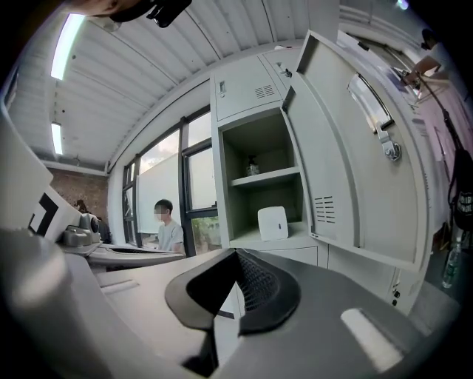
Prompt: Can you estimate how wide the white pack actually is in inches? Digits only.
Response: 3.1

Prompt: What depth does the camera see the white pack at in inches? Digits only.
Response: 11.6

